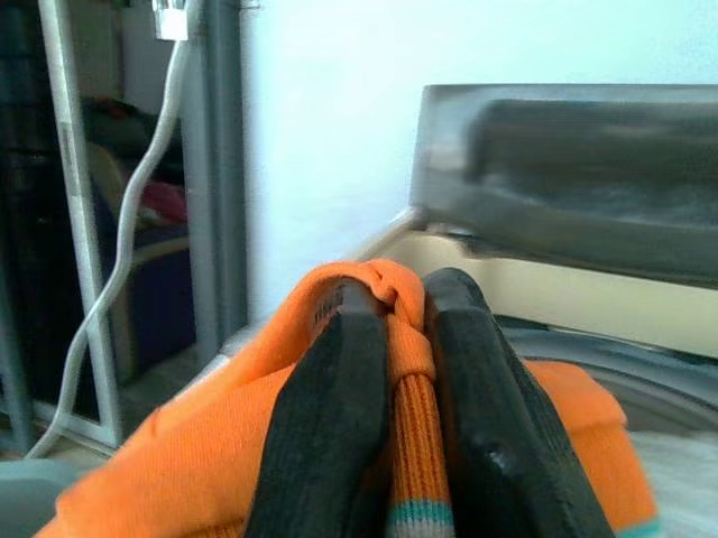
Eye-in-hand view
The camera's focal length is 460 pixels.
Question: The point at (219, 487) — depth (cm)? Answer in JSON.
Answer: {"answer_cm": 8.0}

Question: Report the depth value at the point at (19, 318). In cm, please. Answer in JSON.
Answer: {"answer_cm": 105.7}

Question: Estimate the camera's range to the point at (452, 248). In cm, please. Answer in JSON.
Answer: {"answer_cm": 42.7}

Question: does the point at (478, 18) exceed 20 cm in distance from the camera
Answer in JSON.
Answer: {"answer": true}

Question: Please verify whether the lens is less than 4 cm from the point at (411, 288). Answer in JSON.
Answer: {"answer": false}

